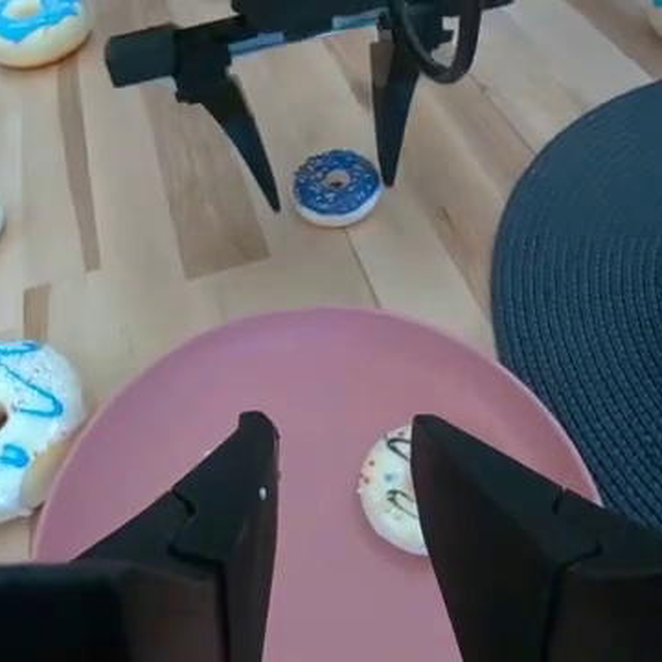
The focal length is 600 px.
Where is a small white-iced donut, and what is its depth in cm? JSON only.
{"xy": [392, 488], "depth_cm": 21.9}
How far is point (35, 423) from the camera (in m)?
0.24
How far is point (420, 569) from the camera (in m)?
0.22
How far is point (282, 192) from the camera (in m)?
0.34
